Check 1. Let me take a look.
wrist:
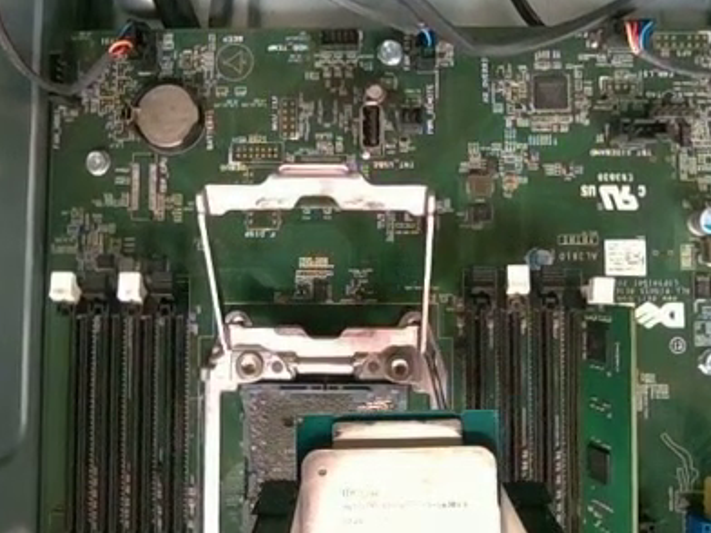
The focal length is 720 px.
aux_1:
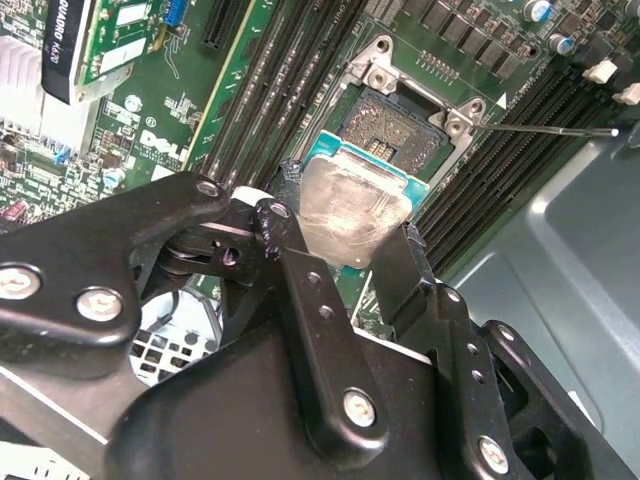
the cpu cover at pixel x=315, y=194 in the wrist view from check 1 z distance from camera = 22.5 centimetres
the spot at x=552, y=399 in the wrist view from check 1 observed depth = 22.3 centimetres
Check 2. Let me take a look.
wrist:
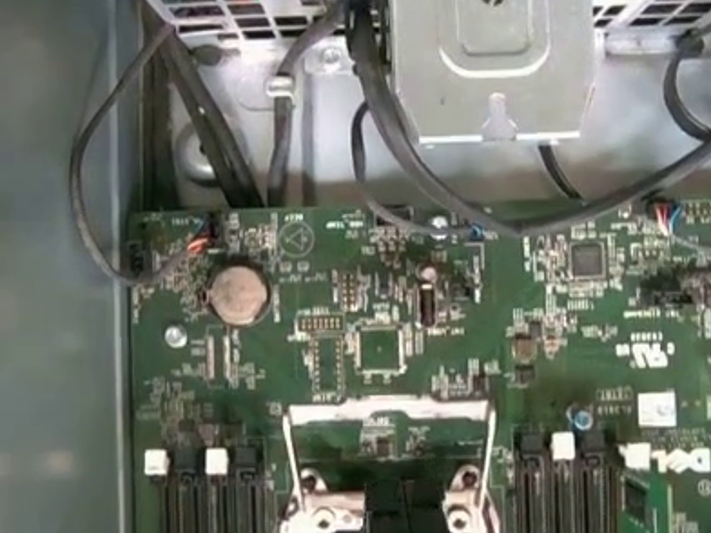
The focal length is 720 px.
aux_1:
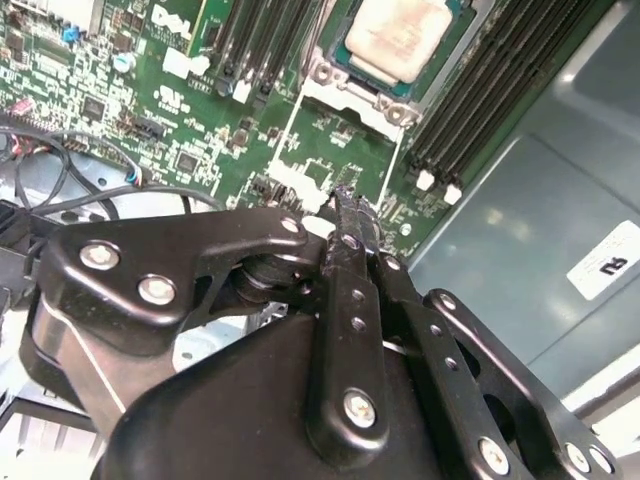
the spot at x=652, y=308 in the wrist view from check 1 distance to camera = 22.5 centimetres
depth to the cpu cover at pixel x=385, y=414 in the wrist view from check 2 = 25.5 centimetres
